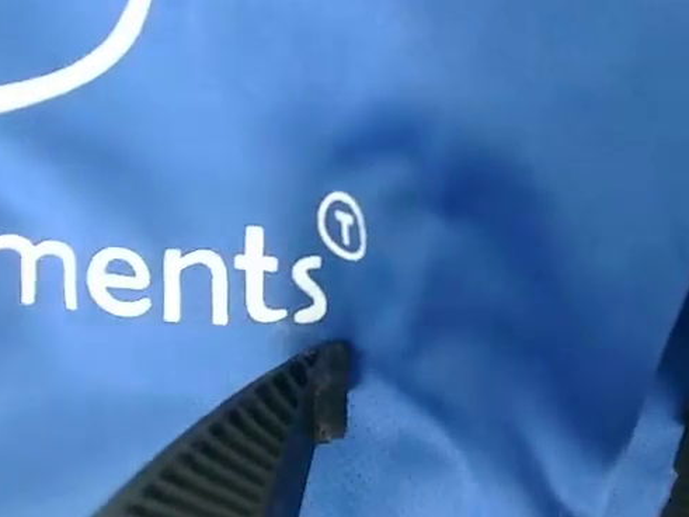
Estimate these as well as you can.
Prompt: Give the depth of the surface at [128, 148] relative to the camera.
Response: 0.124 m

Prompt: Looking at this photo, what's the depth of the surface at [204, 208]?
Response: 0.125 m

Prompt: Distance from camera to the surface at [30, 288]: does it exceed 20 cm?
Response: No

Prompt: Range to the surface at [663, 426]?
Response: 0.117 m

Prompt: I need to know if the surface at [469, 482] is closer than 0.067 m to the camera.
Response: No

